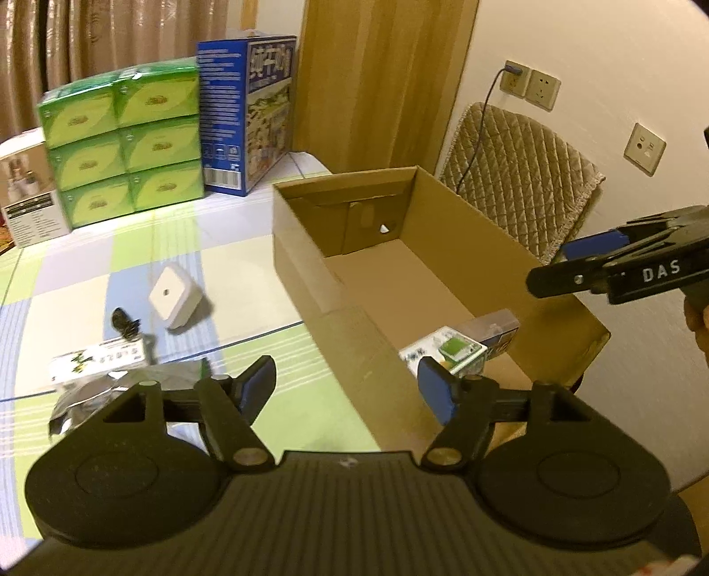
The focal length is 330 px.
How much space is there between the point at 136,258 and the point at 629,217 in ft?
3.09

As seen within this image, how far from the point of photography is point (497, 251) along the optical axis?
1.171 ft

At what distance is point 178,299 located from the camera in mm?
323

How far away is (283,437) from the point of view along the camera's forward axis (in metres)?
0.28

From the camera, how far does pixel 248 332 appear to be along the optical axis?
359mm

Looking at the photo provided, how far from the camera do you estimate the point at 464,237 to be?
1.306 ft

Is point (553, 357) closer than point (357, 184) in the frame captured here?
Yes

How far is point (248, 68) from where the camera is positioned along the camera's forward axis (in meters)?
0.41

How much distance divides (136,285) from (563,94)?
924 millimetres

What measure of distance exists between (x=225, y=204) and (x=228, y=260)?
0.15 meters

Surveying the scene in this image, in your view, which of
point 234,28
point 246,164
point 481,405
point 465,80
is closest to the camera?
point 481,405

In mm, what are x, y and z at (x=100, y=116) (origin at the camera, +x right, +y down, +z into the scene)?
(-363, -242, 337)

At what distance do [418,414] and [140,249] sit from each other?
442 millimetres

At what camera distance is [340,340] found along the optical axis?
0.28 metres

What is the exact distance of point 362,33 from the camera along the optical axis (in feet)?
1.89

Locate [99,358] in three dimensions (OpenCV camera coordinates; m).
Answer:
(-0.258, 0.080, 0.265)

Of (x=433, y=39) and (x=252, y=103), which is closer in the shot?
(x=252, y=103)
